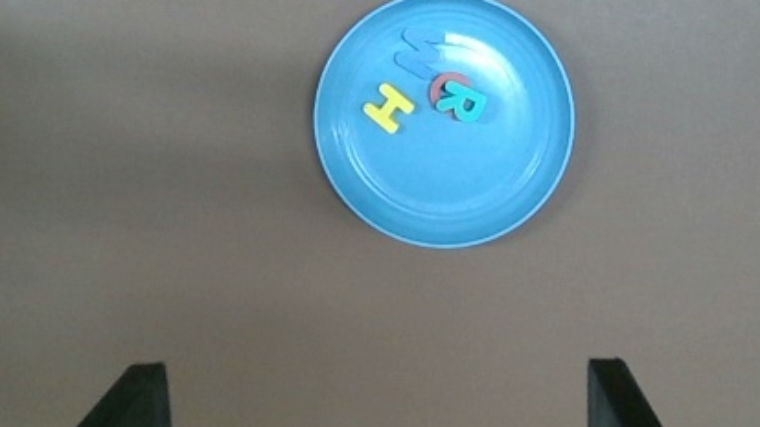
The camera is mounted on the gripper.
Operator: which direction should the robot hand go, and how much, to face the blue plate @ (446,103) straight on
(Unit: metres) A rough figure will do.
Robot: 0.03 to the right, 0.02 up
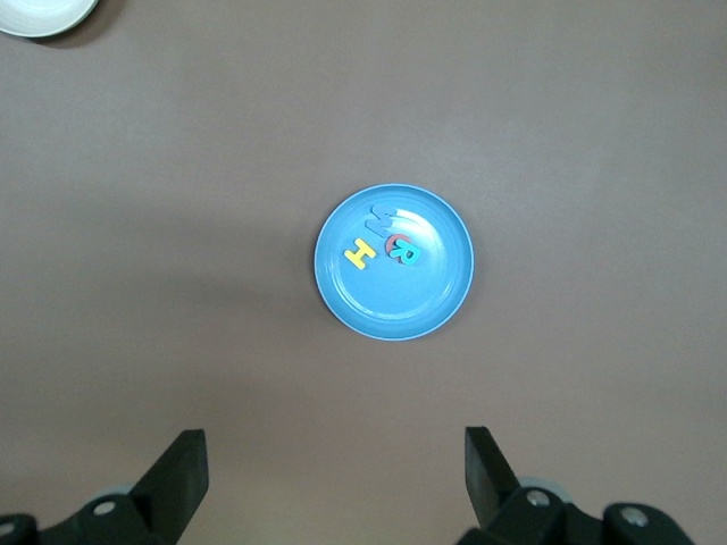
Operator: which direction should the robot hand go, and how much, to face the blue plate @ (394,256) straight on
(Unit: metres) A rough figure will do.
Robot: 0.05 to the right, 0.04 up
